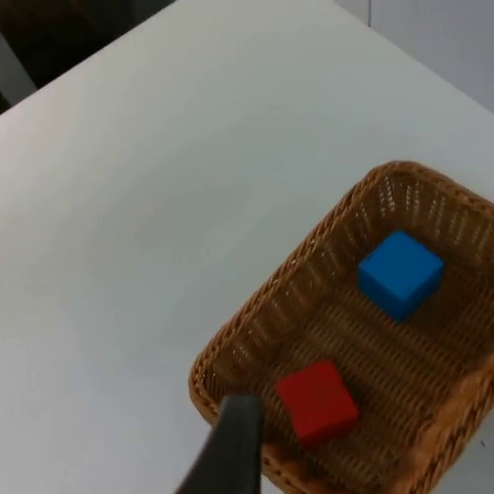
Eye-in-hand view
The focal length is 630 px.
Approaching the red cube seen at (316, 400) to sweep it over to the blue cube seen at (398, 275): come at it from the right or left, in camera terms?
left
From the camera's view, would pushing the blue cube seen at (398, 275) on its left side make it slide toward the red cube seen at (316, 400)?
no
If the basket seen at (424, 378) slid sideways at a constant speed, which way, left or right, would get it out of the photo sooner?
right
